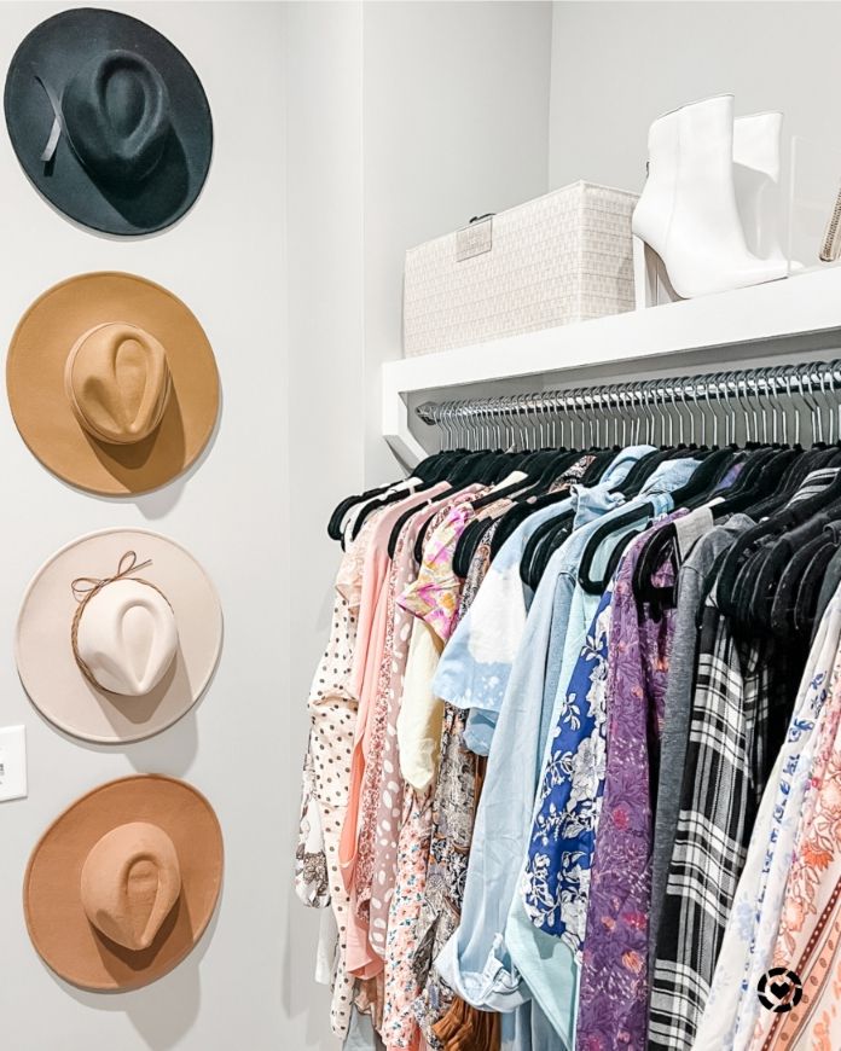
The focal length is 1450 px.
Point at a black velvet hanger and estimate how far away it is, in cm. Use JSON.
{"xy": [566, 523], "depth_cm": 194.2}
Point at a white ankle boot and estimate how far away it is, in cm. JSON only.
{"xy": [695, 207], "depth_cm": 196.9}
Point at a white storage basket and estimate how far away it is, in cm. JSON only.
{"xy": [522, 269], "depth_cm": 222.6}
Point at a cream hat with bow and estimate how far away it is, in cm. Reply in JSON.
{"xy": [117, 636], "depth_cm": 248.5}
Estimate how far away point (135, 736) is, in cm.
265.4
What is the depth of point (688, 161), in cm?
196.9
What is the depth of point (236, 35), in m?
2.69
